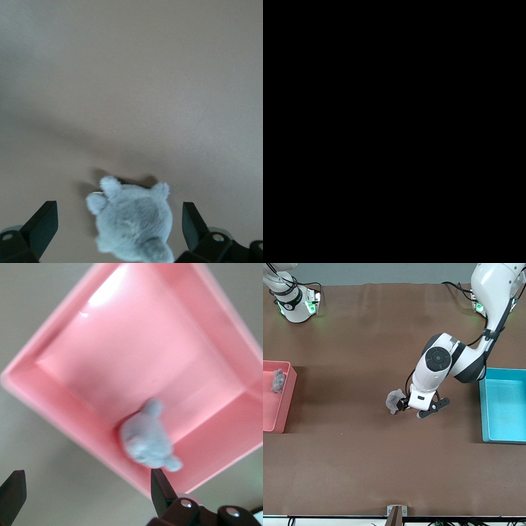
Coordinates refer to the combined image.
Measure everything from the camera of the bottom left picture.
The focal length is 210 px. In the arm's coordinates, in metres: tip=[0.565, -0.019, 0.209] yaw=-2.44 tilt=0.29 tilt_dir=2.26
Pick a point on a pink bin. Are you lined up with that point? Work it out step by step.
Pink bin: at (145, 356)
Spot straight below the gripper: (95, 380)
Gap right in the picture ≈ 0.082 m
Gap up in the picture ≈ 0.042 m
Picture right, in the arm's axes = (cos(yaw), sin(yaw)) = (cos(-2.44), sin(-2.44)) = (-0.764, -0.645)
Picture up, in the arm's axes = (-sin(yaw), cos(yaw)) = (0.645, -0.764)
Move = gap right × picture right + gap up × picture up = 0.082 × (-0.764, -0.645) + 0.042 × (0.645, -0.764) = (-0.036, -0.085) m
Goal = tip + move = (0.565, -0.019) + (-0.036, -0.085) = (0.529, -0.104) m
Distance to move = √((-0.036)² + (-0.085)²) = 0.092 m
Lined up (within 0.02 m)? 0.092 ≥ 0.02, so no
